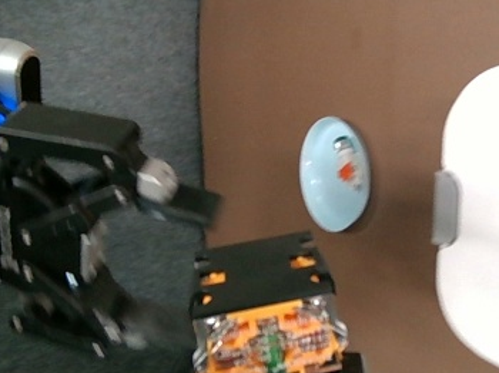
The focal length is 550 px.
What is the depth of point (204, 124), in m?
1.44
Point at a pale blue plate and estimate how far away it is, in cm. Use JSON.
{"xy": [334, 171], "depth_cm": 89.0}
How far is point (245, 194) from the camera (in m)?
1.24
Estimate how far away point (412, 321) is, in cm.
76.9
